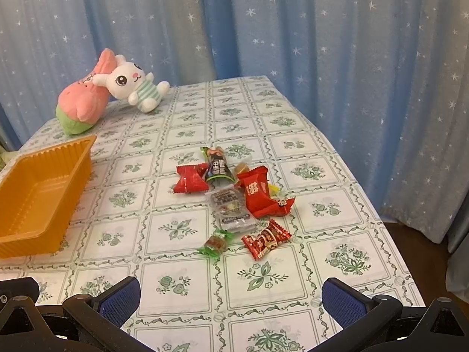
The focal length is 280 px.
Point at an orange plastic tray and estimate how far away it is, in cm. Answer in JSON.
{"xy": [25, 217], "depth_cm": 44.3}
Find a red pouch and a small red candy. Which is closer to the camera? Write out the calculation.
Red pouch: pixel (190, 182), depth ≈ 41.5 cm
Small red candy: pixel (274, 234), depth ≈ 33.5 cm
Compare the depths: 33.5 < 41.5
Answer: small red candy
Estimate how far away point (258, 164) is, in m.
0.47
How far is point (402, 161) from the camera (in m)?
1.05
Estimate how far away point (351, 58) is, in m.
0.77
